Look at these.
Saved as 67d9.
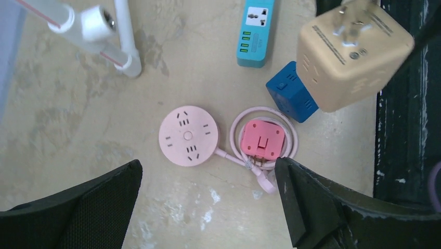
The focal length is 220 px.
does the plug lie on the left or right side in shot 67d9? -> Right
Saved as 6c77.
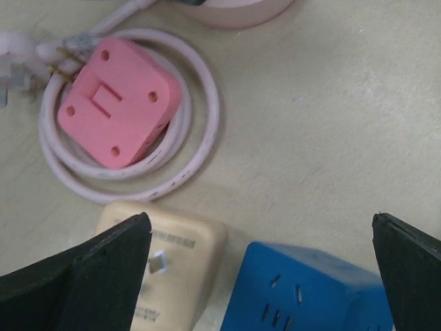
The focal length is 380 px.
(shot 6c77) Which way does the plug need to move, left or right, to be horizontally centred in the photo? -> Right
